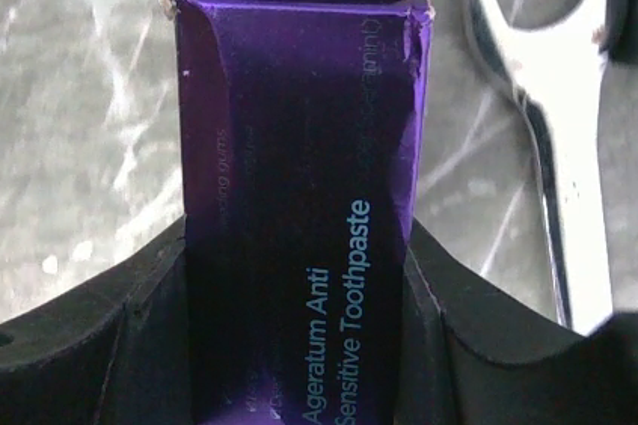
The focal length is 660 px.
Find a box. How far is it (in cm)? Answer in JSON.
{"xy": [302, 35], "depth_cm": 9.5}
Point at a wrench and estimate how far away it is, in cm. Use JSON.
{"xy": [542, 62], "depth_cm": 18.8}
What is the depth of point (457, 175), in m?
0.20
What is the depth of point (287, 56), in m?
0.10
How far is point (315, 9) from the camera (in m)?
0.09
